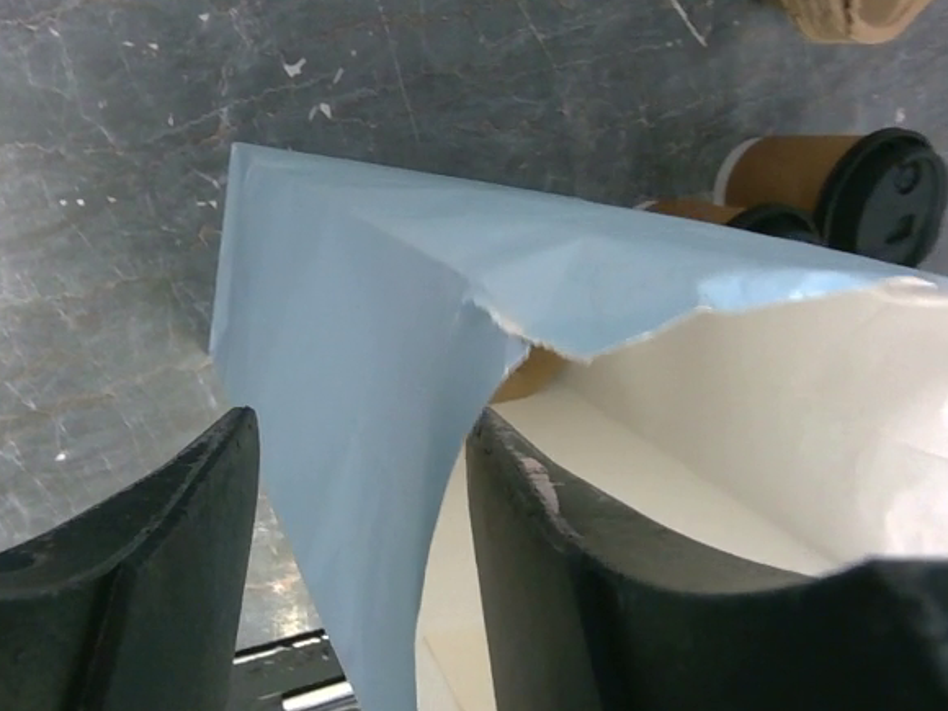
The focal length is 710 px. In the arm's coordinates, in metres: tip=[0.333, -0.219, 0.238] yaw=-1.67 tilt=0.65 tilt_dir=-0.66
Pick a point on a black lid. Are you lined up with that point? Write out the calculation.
Black lid: pixel (885, 196)
Where the gripper would land if it went straight down: (190, 227)
Gap right in the picture ≈ 0.349 m
Gap up in the picture ≈ 0.009 m
Picture right, in the arm's axes = (cos(yaw), sin(yaw)) = (cos(-1.67), sin(-1.67)) = (-0.099, -0.995)
Picture up, in the arm's axes = (-sin(yaw), cos(yaw)) = (0.995, -0.099)
Move = gap right · picture right + gap up · picture up = 0.349 · (-0.099, -0.995) + 0.009 · (0.995, -0.099) = (-0.026, -0.348) m
New position = tip + move = (0.333, -0.219) + (-0.026, -0.348) = (0.307, -0.567) m
Distance to move = √((-0.026)² + (-0.348)²) = 0.349 m
Lined up (within 0.02 m)? 0.349 ≥ 0.02, so no
